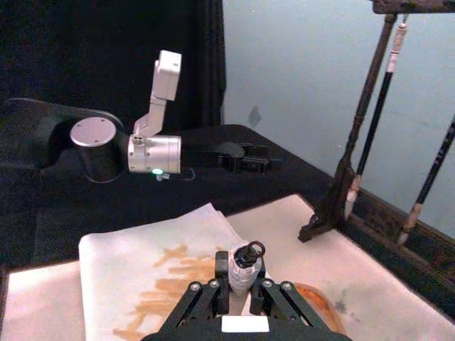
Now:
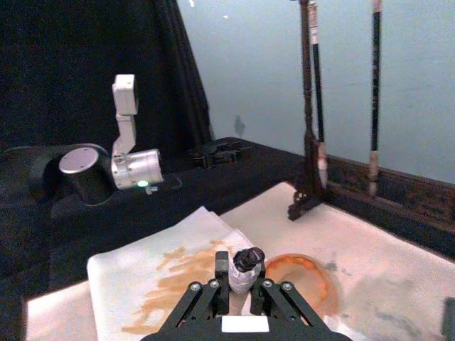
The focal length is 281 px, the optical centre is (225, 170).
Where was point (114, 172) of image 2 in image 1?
[130, 153]
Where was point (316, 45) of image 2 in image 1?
[390, 74]
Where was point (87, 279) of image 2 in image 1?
[77, 260]
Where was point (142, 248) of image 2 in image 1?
[141, 237]
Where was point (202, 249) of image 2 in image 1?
[206, 255]
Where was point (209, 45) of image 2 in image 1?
[245, 24]
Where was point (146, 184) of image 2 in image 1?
[160, 172]
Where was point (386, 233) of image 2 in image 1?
[398, 281]
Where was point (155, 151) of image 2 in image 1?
[178, 139]
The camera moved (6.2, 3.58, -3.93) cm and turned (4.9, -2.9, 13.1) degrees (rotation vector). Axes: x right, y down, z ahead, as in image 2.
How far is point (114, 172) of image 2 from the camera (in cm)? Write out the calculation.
Match in image 1: (130, 153)
Lens distortion: small
With the camera's turn undone = (130, 153) rotated by (-4.9, 2.9, -13.1) degrees = (147, 197)
Shift in x = 147 − 114 = 33 px
Pixels from centre = 147 − 225 = -78 px
Depth = (focal length × move right − pixels from centre × move ahead) / shift = (281 × 6.2 − (-78) × (-3.93)) / 33 = (1742.2 − 306.54) / 33 = 1435.66 / 33 = 43.5 cm
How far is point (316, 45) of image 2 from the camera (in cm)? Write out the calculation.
Match in image 1: (390, 74)
Lens distortion: small
With the camera's turn undone = (390, 74) rotated by (-4.9, 2.9, -13.1) degrees = (380, 62)
Shift in x = 380 − 316 = 64 px
Pixels from centre = 380 − 225 = 155 px
Depth = (focal length × move right − pixels from centre × move ahead) / shift = (281 × 6.2 − 155 × (-3.93)) / 64 = (1742.2 − (-609.15)) / 64 = 2351.35 / 64 = 36.7 cm
